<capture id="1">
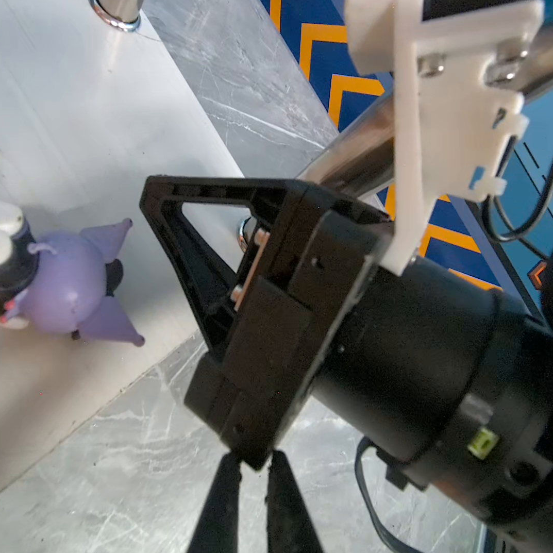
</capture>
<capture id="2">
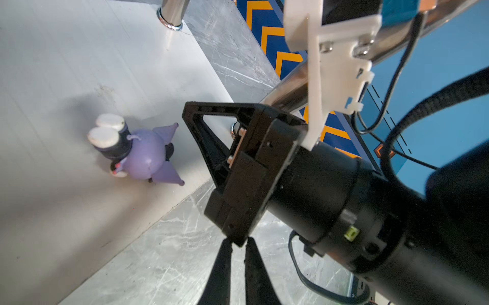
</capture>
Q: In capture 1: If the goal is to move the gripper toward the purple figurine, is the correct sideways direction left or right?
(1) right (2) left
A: (2)
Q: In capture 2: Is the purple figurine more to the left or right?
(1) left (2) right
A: (1)
